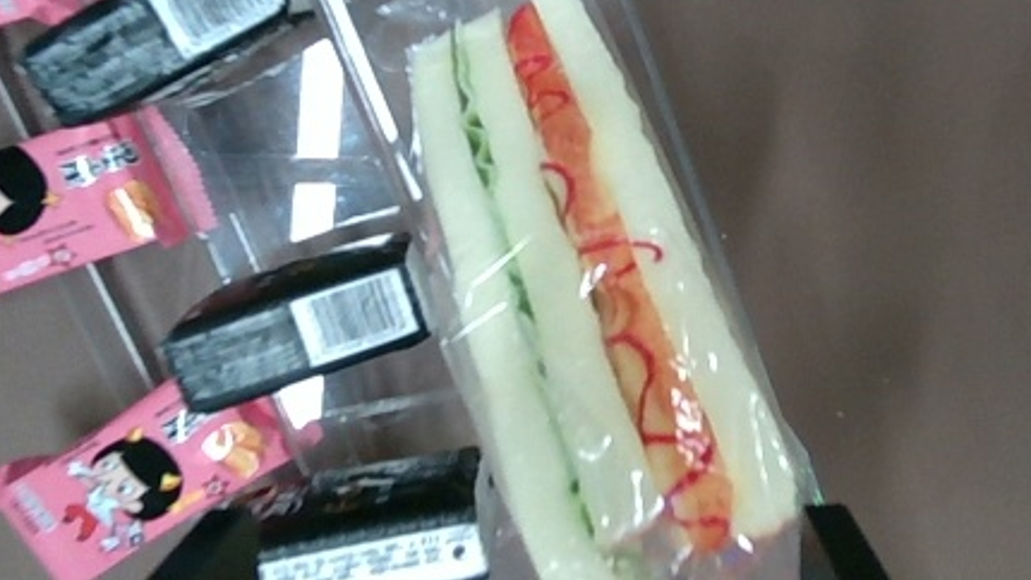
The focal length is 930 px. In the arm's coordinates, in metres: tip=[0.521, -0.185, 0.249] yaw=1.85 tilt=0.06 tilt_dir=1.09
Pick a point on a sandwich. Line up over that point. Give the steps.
Sandwich: at (600, 339)
Spot straight below the gripper: (539, 481)
Gap right in the image ≈ 0.012 m
Gap up in the image ≈ 0.021 m
Image right, in the arm's axes = (cos(yaw), sin(yaw)) = (cos(1.85), sin(1.85)) = (-0.276, 0.961)
Image up, in the arm's axes = (-sin(yaw), cos(yaw)) = (-0.961, -0.276)
Move = gap right * image right + gap up * image up = 0.012 * (-0.276, 0.961) + 0.021 * (-0.961, -0.276) = (-0.023, 0.006) m
New position = tip + move = (0.521, -0.185) + (-0.023, 0.006) = (0.498, -0.179) m
Length of the move = sqrt((-0.023)^2 + 0.006^2) = 0.024 m
Lined up already (within 0.02 m)? 0.024 >= 0.02, so no
